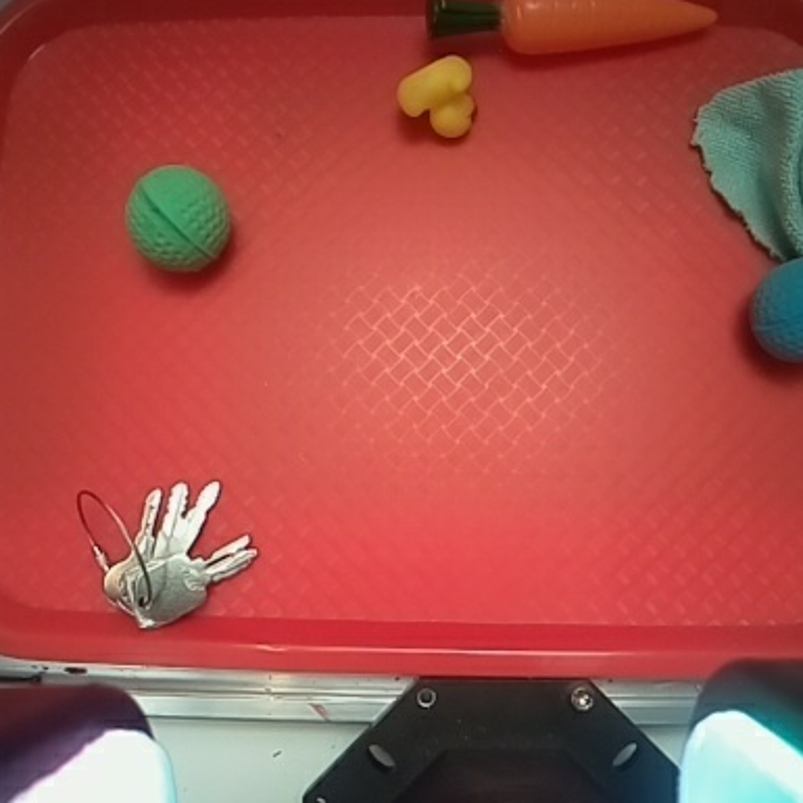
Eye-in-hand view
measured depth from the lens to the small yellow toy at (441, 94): 27 centimetres
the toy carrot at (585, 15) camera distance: 28 centimetres
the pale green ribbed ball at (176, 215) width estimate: 4 centimetres
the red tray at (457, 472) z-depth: 28 centimetres
